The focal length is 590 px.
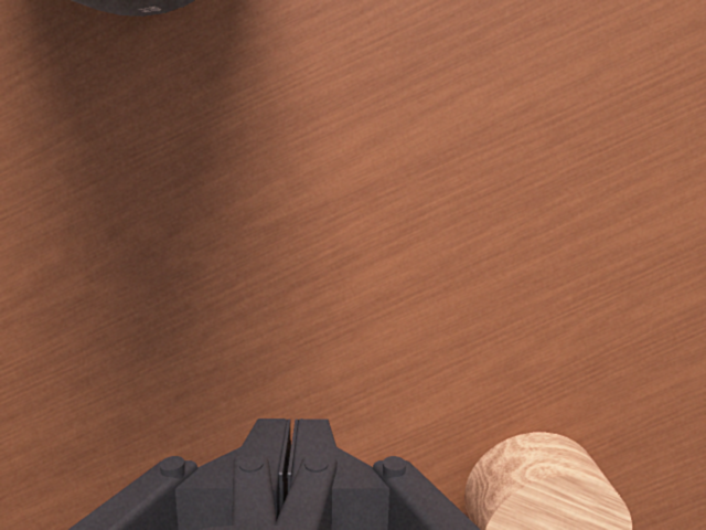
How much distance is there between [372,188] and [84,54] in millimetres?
87

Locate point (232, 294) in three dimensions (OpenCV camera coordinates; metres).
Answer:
(-0.037, 0.009, 0.181)

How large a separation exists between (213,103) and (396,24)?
0.182 feet

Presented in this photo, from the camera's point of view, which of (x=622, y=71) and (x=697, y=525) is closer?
(x=622, y=71)

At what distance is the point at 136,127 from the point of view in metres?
0.166

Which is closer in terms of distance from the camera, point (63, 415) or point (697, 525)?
point (63, 415)

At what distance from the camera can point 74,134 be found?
0.542 feet

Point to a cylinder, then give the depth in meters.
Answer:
(542,488), 0.179 meters

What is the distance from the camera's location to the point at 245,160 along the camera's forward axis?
0.170 metres

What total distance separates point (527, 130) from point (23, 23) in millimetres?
142

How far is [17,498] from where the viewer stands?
19.8 cm

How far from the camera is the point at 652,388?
19.9 centimetres

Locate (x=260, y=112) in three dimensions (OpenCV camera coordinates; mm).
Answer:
(-26, -43, 166)

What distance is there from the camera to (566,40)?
0.165 metres

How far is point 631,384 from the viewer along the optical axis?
0.198 metres

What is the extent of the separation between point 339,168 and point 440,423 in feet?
0.303

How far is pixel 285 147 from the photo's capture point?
0.169 metres

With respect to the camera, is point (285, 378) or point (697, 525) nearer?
point (285, 378)
